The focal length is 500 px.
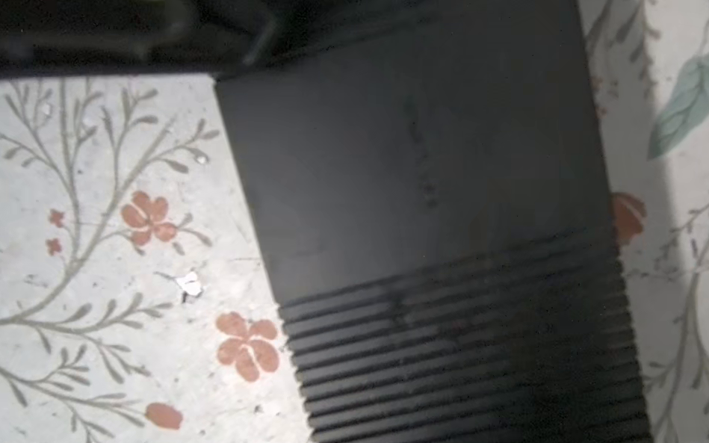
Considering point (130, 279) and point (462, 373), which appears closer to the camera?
point (462, 373)

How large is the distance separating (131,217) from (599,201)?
0.353 ft

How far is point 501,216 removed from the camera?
3.46 inches

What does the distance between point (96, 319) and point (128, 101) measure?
0.051m

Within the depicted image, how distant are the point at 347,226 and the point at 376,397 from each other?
0.031 metres

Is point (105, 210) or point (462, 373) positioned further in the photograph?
point (105, 210)

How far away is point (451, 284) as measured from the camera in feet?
0.299

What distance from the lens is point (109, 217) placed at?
0.136 m

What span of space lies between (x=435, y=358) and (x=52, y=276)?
100 millimetres

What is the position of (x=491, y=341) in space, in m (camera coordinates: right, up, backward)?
(0.026, -0.021, -0.091)

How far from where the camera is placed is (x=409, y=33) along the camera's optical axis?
8.9cm

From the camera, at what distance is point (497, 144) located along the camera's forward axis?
87mm

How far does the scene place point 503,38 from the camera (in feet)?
0.281

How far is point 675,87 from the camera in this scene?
4.00 inches

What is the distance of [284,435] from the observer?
0.131m

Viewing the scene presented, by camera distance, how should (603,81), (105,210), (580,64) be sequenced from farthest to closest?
1. (105,210)
2. (603,81)
3. (580,64)

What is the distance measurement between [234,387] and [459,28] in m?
0.096

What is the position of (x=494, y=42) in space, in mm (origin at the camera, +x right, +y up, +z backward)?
(24, 28, -86)

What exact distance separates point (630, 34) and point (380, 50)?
0.057m

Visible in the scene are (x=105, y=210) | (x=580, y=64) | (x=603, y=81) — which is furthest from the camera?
(x=105, y=210)

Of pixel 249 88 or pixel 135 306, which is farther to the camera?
pixel 135 306

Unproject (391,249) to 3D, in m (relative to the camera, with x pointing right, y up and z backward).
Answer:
(0.007, -0.005, -0.093)

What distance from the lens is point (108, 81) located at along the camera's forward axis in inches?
5.25
